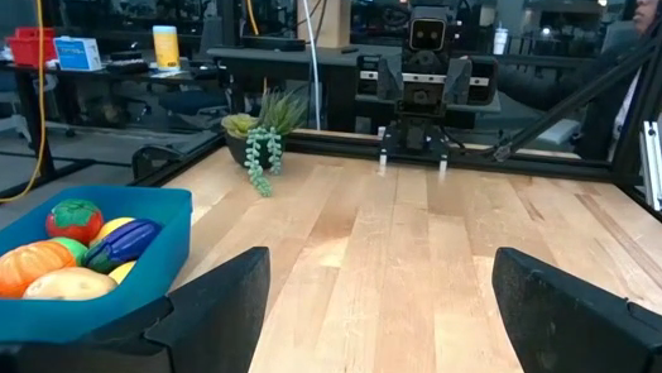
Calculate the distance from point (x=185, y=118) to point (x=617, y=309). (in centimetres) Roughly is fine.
360
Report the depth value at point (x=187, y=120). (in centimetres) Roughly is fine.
346
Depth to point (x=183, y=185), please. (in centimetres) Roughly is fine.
61
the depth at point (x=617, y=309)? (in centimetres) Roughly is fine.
7
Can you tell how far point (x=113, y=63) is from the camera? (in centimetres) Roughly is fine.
213
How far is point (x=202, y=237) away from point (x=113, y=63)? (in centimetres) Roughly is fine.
204
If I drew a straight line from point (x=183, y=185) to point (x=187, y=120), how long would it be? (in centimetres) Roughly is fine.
306
